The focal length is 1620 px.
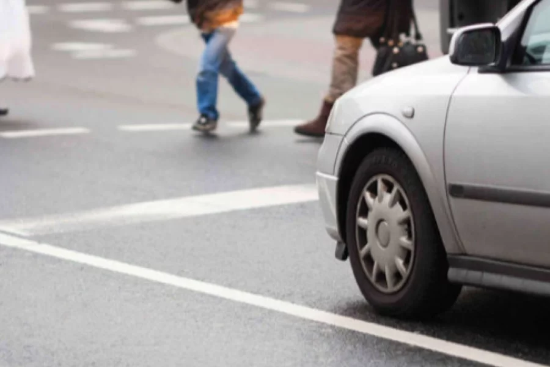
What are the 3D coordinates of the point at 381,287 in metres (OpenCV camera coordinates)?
(0.44, 0.44, 6.78)

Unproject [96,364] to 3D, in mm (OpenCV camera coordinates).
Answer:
(-659, 668, 6008)

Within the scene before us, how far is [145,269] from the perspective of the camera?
25.7ft

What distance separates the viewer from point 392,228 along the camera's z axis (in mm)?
6648

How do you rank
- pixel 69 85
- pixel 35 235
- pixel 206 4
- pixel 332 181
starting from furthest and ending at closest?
pixel 69 85, pixel 206 4, pixel 35 235, pixel 332 181

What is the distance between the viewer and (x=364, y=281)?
689 cm

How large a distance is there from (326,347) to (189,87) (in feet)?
36.3

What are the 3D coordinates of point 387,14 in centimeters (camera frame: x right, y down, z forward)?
(90, -134, 1291)

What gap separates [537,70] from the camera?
611 centimetres

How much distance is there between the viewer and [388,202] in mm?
6660

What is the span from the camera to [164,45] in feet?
72.4

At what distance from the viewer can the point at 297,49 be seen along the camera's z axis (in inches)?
841

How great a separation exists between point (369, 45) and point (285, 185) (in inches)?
441

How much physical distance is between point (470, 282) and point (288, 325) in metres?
0.80

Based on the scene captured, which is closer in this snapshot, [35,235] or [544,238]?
[544,238]

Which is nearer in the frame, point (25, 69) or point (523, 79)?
point (523, 79)

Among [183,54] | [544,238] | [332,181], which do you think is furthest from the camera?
[183,54]

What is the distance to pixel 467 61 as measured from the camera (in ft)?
20.4

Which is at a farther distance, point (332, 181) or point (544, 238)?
point (332, 181)

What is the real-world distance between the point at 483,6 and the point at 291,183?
140 inches

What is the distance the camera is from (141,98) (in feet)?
52.9

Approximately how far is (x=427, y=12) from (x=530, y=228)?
21.1 m

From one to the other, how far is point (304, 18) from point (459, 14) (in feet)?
42.7
